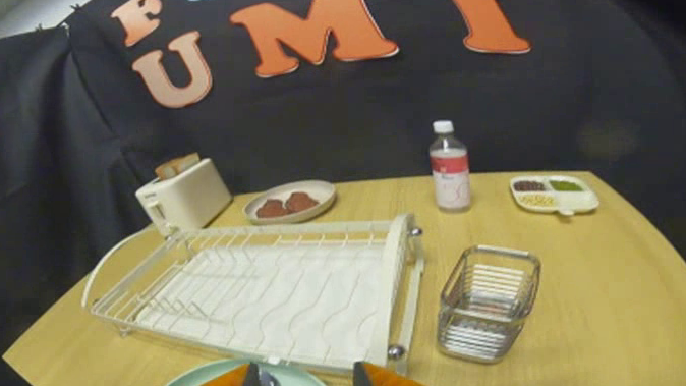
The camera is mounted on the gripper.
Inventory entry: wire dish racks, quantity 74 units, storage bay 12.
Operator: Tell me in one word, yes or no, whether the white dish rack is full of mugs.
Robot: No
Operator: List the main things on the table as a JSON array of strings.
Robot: ["cream toaster with bread", "plate with reddish-brown patties", "white dish rack", "bottle with pink label", "divided dish", "metal wire basket", "pale green plate"]
Operator: depth of the spot at pixel column 139, row 152
Robot: 978 mm
Operator: Where along the depth axis is the cream toaster at column 183, row 194, counting from the camera?
Robot: 660 mm
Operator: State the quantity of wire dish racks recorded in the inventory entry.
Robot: The recorded quantity is 74 units.
Operator: how far away is the small plate at column 291, row 202 from the camera in this shot
Robot: 696 mm
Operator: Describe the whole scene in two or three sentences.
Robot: A light wooden table holds a white dish rack, a metal wire basket, a cream toaster with bread in it, a plate of reddish-brown patties, a bottle with a pink label and a divided dish of small colourful items. Behind the table hangs a black cloth decorated with large orange letters. The edge of a pale green plate and orange-tipped gripper fingers show at the bottom.
